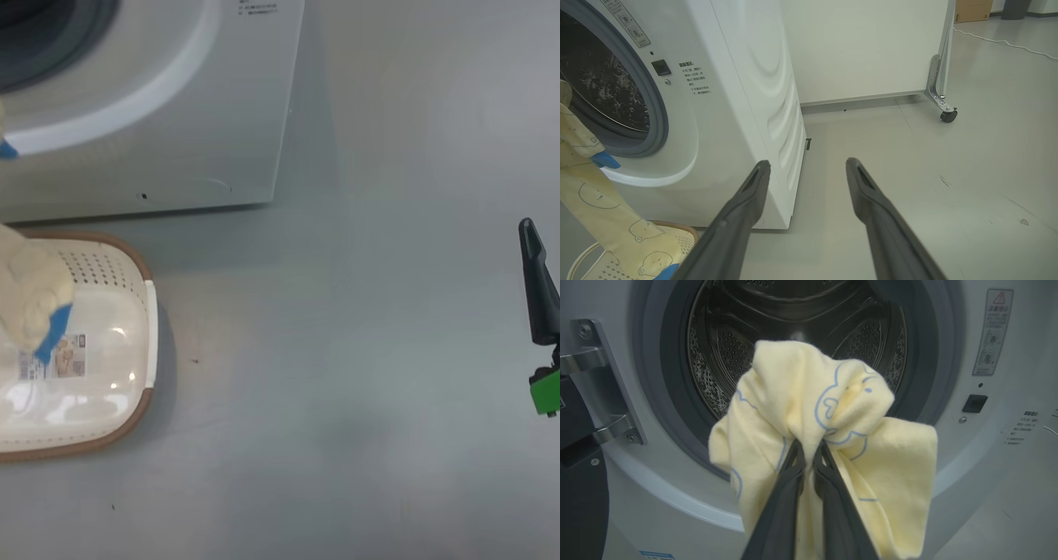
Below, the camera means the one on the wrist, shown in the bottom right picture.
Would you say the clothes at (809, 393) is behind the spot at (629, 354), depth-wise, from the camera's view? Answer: no
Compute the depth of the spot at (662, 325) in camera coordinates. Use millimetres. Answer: 159 millimetres
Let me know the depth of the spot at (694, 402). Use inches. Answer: 9.9 inches
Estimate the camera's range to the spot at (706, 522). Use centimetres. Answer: 28.3 centimetres
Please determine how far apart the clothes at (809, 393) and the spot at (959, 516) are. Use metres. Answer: 0.378 metres
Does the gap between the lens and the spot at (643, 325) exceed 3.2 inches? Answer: yes
